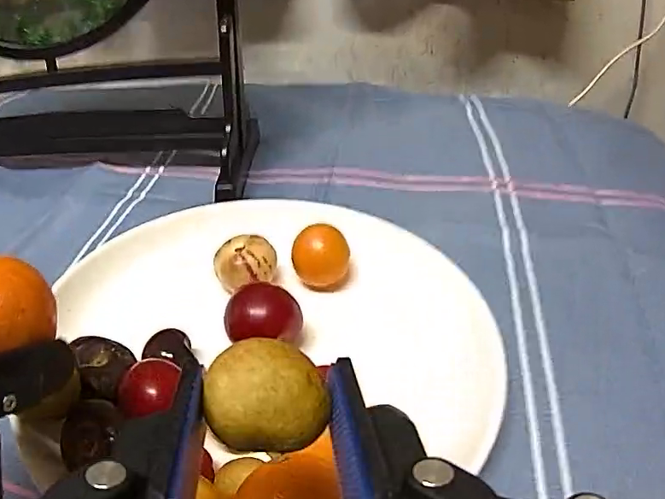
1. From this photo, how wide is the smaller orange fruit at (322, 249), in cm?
3.6 cm
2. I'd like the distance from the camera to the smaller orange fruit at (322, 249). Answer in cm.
31.3 cm
